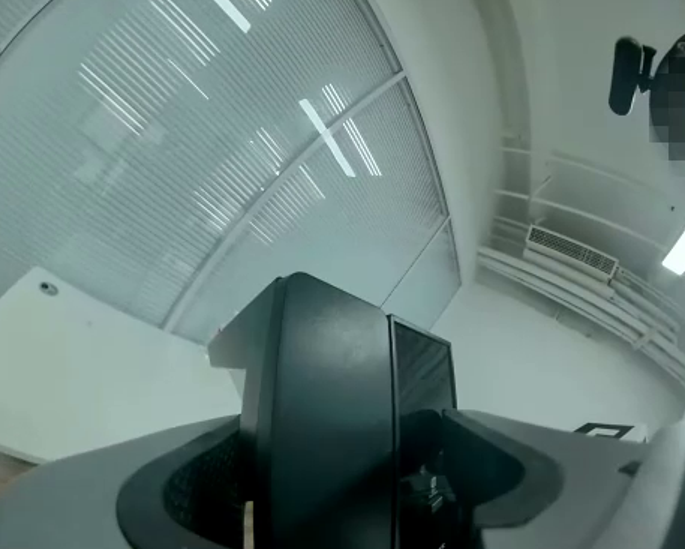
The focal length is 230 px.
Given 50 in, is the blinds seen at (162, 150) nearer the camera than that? Yes
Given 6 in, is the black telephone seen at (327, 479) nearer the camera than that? Yes
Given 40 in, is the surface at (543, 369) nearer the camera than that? No
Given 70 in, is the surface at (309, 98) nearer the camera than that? Yes
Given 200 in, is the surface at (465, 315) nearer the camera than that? Yes
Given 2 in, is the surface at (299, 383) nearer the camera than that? No
